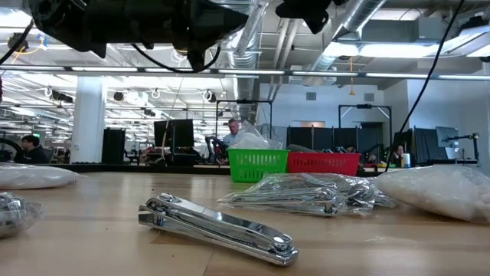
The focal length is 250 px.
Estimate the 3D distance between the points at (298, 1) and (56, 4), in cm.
31.5
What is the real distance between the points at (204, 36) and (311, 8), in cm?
15.7
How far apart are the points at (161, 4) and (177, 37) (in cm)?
6.8
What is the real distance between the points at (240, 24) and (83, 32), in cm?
20.3
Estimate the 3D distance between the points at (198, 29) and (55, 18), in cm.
18.3
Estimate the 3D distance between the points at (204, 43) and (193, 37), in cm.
1.8
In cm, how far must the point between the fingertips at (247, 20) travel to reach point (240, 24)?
1.2
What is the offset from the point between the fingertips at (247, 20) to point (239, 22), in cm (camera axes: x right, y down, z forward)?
-1.1, 0.7, -0.8
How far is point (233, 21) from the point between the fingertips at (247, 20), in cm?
2.2
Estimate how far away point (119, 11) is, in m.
0.311
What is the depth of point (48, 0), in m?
0.315
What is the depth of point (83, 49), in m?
0.369
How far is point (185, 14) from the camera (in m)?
0.302
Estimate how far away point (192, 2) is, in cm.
29.9
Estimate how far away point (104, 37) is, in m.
0.331
